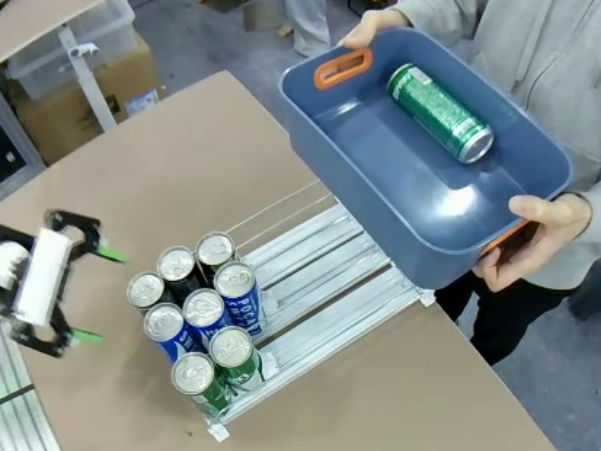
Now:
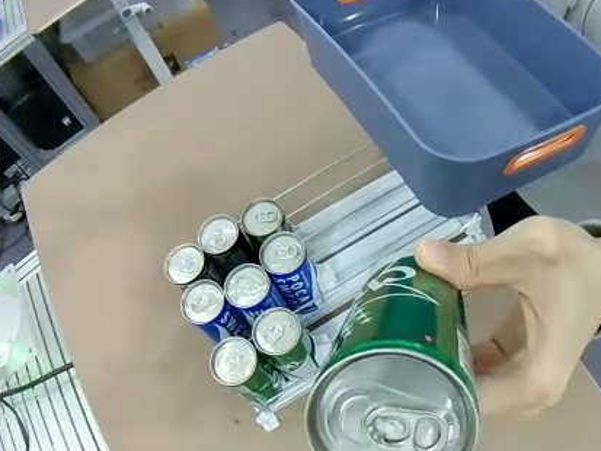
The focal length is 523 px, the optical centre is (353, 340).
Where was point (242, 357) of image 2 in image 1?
[201, 369]
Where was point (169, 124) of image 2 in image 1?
[122, 164]
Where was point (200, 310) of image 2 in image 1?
[162, 329]
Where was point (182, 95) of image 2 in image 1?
[134, 137]
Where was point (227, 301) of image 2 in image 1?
[186, 321]
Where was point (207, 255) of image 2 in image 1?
[166, 281]
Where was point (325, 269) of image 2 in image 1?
[269, 296]
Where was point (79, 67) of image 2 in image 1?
[24, 104]
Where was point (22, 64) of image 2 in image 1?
out of view
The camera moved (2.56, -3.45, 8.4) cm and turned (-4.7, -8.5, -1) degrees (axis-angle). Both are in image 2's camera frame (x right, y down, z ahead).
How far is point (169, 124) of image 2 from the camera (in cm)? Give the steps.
In image 1: (122, 164)
Lens distortion: too large to triangulate
Depth ≈ 81.6 cm
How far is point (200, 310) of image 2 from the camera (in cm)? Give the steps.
In image 1: (162, 329)
Lens distortion: too large to triangulate
Depth ≈ 55.1 cm
